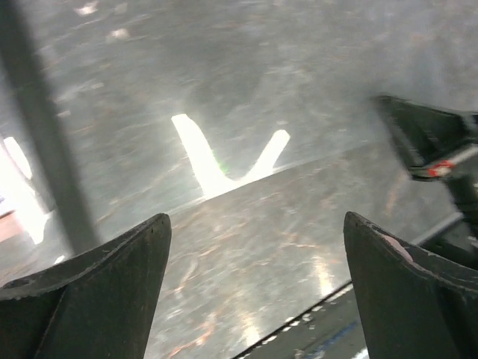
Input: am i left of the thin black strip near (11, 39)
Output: nope
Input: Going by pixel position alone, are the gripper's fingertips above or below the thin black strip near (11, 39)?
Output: below
